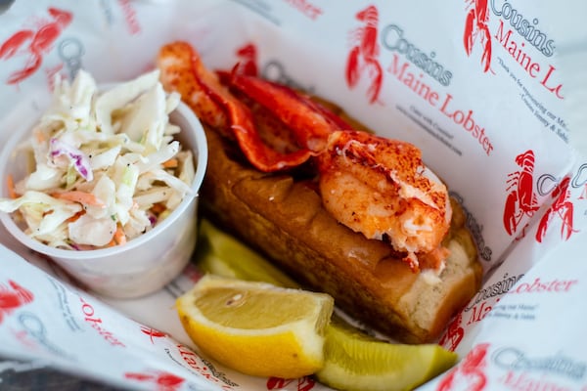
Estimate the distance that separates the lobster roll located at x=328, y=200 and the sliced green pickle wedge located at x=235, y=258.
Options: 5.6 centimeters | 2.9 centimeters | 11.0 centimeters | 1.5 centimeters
5.6 centimeters
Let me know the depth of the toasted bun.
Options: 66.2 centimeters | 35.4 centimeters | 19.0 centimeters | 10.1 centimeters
35.4 centimeters
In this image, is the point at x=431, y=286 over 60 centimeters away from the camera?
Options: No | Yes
No
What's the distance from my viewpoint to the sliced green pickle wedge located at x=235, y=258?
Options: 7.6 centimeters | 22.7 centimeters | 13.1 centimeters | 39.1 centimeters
39.1 centimeters
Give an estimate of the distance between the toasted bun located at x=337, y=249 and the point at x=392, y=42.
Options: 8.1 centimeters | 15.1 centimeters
8.1 centimeters
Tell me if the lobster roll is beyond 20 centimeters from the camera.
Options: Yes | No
Yes
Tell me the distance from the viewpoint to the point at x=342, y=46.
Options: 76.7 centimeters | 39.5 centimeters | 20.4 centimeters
39.5 centimeters
